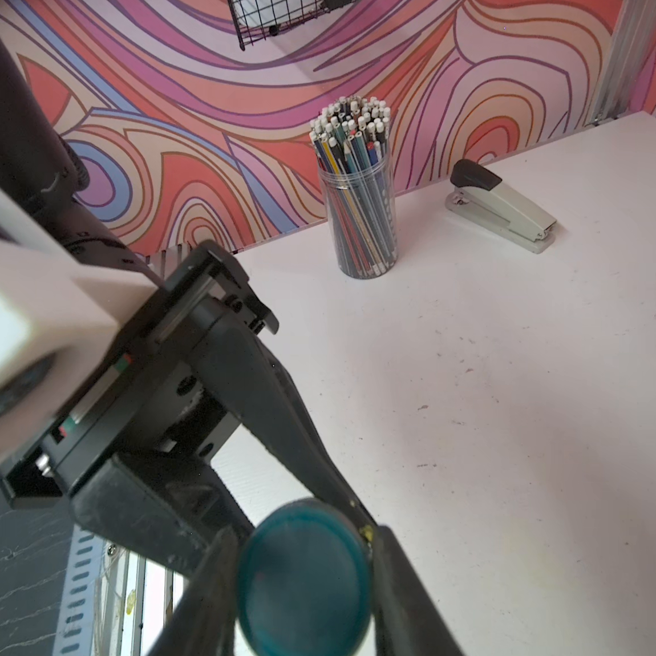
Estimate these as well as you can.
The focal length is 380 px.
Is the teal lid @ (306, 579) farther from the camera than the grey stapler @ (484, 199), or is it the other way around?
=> grey stapler
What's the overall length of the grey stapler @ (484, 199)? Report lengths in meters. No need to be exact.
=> 0.14
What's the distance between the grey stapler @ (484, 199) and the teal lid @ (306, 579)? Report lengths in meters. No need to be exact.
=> 0.51
